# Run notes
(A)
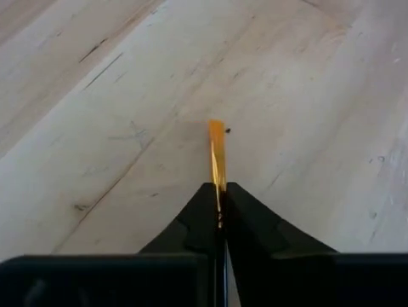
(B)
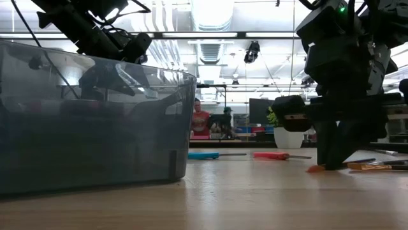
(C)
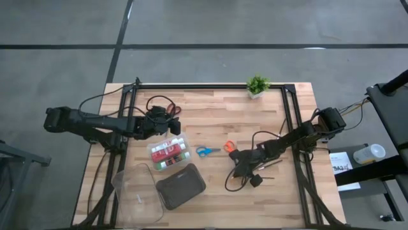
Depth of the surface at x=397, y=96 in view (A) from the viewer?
129 mm
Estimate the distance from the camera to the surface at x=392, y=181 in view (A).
116 mm
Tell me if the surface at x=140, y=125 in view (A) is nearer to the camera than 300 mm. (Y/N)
Y
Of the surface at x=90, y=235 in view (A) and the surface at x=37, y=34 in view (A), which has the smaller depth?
the surface at x=90, y=235 in view (A)
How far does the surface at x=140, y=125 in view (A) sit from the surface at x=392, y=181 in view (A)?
110 mm
